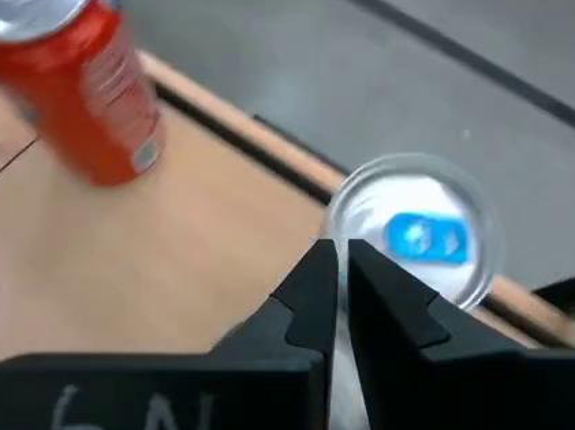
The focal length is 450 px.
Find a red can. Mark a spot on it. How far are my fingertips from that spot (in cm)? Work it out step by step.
Where the fingertips would meet: at (349, 262), depth ≈ 10.9 cm
Red can: at (37, 17), depth ≈ 16.7 cm
Forward = object depth - fingertip depth = 16.7 - 10.9 = 5.8 cm
Right of the fingertips ≈ -11.2 cm
Down from the fingertips ≈ -8.3 cm
Straight-line distance = √(forward² + right² + down²) = √(5.8² + (-11.2)² + (-8.3)²) = 15.1 cm
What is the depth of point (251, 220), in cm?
26.8
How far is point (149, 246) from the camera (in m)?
0.256
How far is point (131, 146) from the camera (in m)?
0.238
